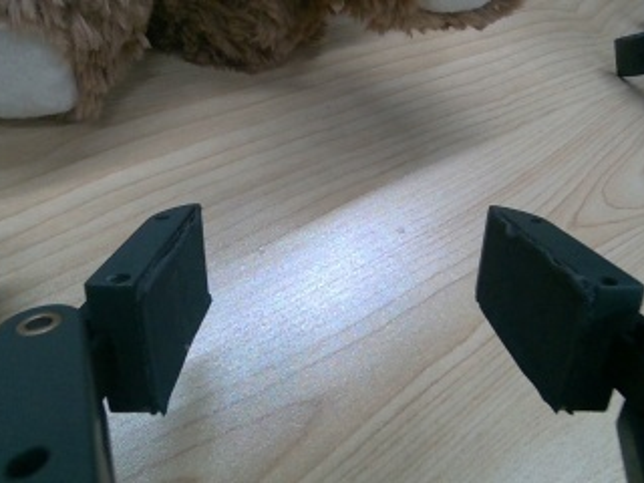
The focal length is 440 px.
Given the point at (343,425) and the point at (502,103), return the one closer to the camera. -> point at (343,425)
How far is it from the point at (560,33) over to the point at (502,103) in millimetres? -> 109
What's the depth to the point at (560,33) in millimetres? -> 292
Tell me the distance between the camera and the point at (25,101). Report lengths in millimetres. -> 141
what depth is the point at (5,232) at
Report lengths in millimetres. -> 138
How much distance separates the camera from the point at (284,206) in millimetres? -> 167
What is the distance between the camera and the point at (260,202) in millimetres? -> 165
